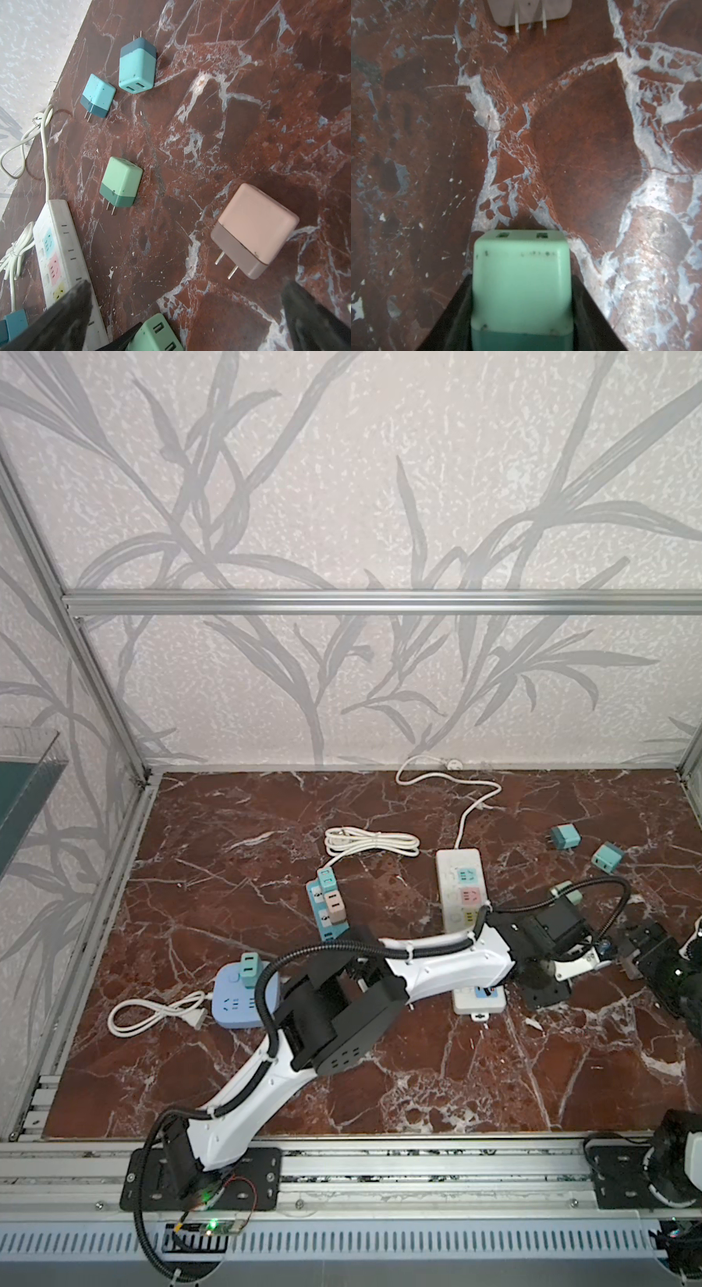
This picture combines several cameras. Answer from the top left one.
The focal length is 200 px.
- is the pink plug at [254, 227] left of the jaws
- No.
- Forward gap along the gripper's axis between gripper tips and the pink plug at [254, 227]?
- 38 mm.
